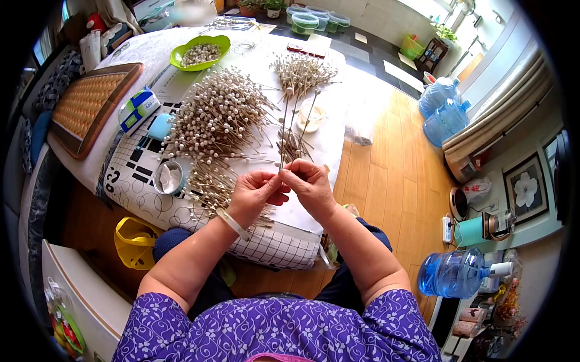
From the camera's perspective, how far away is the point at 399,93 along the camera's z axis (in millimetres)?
1271

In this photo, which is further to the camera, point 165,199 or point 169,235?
point 165,199

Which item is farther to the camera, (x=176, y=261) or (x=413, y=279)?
(x=413, y=279)

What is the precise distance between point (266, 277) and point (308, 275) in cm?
18.4

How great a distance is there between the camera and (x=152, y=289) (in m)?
0.196

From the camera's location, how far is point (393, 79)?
1.376 meters

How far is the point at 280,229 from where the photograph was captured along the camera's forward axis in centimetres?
39.9

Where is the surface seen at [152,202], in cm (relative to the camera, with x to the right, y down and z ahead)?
(-33.8, 6.0, 37.5)

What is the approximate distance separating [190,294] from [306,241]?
0.273 metres

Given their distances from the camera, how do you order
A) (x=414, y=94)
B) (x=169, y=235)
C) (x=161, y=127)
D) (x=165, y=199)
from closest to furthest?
(x=169, y=235) → (x=165, y=199) → (x=161, y=127) → (x=414, y=94)

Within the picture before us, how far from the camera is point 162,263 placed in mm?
241

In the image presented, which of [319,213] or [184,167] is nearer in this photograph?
[319,213]

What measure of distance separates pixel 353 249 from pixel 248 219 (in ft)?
0.624

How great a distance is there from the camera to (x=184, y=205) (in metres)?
0.383

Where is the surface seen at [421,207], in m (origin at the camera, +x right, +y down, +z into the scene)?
(0.840, 0.178, 0.917)

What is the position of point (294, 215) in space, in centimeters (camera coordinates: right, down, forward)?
(1.9, 8.5, 41.9)

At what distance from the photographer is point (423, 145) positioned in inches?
43.06

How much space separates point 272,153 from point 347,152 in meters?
0.633

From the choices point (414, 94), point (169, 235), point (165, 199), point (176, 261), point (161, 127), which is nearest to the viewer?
point (176, 261)

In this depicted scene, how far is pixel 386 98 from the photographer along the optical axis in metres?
1.191

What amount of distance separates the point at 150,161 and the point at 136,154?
0.070 m

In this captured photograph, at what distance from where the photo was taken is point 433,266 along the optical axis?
2.211 ft

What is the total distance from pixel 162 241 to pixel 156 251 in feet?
0.095
